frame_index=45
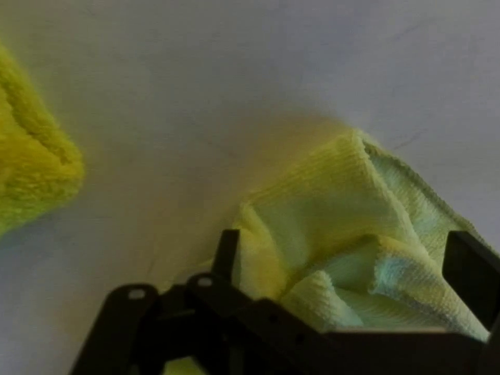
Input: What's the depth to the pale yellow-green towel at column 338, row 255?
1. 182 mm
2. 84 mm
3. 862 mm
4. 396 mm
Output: 1
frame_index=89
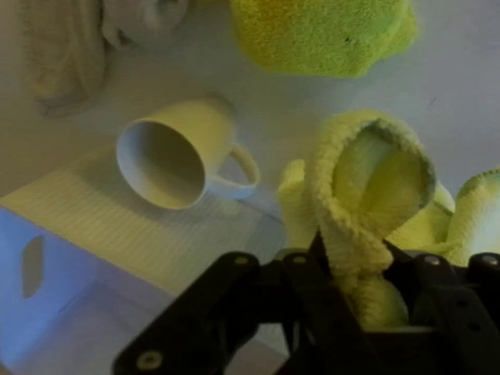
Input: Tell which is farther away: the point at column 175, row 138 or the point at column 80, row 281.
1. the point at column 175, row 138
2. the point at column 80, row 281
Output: 2
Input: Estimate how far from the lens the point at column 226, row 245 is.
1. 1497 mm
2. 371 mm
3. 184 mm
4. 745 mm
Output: 2
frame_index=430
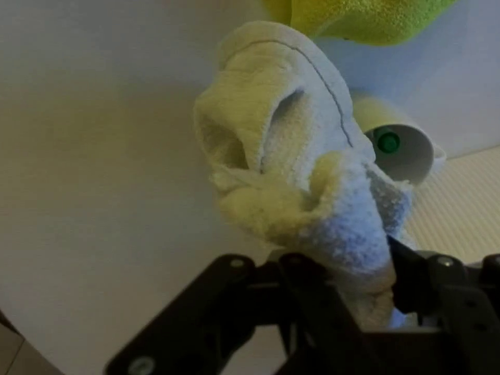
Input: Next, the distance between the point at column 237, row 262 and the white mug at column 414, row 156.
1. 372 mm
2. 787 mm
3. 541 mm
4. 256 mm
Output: 4
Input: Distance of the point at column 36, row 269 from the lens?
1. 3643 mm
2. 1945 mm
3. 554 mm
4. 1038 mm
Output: 3
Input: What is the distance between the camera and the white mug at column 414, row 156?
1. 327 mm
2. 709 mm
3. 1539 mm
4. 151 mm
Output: 1
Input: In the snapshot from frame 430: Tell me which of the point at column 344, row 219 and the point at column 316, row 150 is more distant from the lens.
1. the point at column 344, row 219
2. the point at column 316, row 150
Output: 2
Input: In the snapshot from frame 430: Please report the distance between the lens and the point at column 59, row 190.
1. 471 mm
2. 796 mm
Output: 1
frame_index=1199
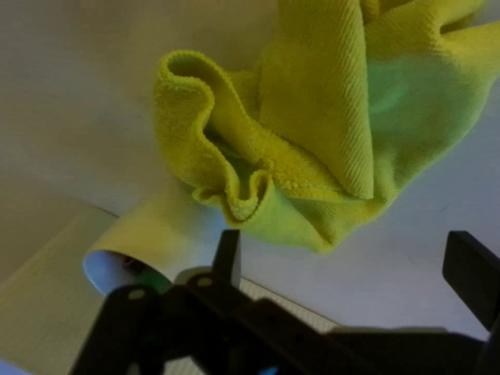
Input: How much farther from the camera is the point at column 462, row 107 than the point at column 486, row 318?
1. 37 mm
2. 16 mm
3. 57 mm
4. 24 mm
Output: 3
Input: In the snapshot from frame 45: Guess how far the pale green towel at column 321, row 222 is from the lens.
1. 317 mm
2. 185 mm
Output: 2
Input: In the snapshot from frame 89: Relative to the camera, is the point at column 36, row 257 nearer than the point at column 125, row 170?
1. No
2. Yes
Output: 1
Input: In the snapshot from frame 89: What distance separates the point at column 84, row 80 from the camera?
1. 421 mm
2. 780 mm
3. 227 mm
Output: 1
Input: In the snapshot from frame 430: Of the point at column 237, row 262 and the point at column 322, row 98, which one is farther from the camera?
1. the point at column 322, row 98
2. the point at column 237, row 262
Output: 1
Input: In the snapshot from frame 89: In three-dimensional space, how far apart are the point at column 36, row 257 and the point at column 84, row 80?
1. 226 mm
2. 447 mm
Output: 1
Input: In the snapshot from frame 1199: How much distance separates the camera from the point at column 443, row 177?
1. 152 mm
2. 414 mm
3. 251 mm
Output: 3
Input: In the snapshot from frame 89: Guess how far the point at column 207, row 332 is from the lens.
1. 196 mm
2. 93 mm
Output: 2
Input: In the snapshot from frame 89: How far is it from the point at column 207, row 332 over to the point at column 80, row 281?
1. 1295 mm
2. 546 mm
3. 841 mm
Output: 2
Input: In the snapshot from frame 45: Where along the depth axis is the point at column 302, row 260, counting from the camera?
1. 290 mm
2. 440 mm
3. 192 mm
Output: 3
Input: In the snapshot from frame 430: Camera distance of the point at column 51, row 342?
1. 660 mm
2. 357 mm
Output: 1
